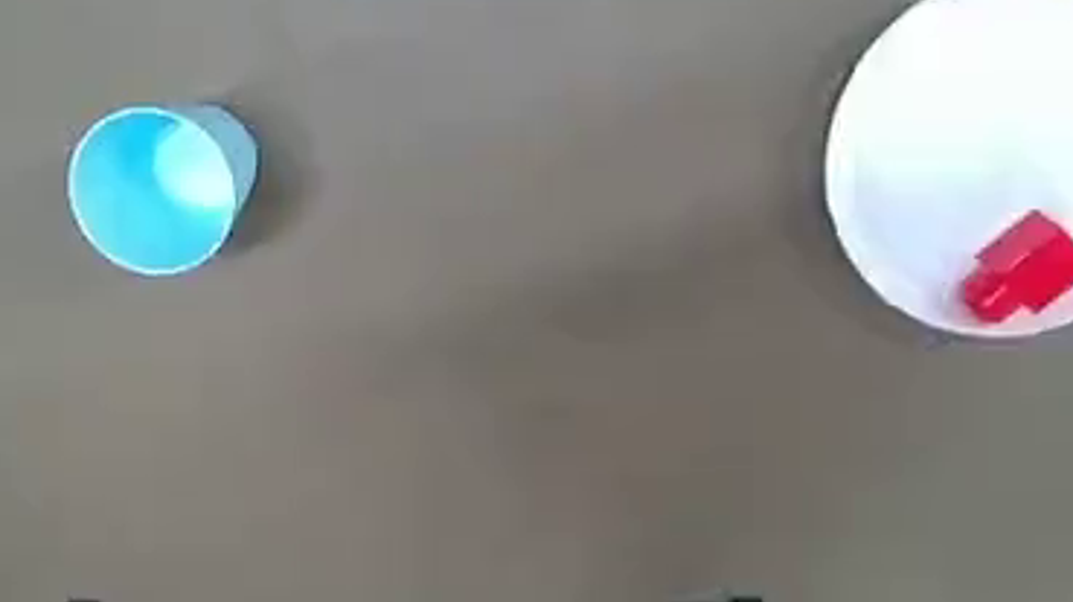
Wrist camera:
Input: how long the block in real life
Measure in cm.
Output: 6.2 centimeters.
Input: Determine whether the cup is wider than 4 centimeters.
Output: Yep.
Input: 6 centimeters wide hole, the block pass or not
Output: Yep.
Input: The cup located at (158, 193) to the plate located at (1062, 53), how far in cm?
Output: 44.8 centimeters.
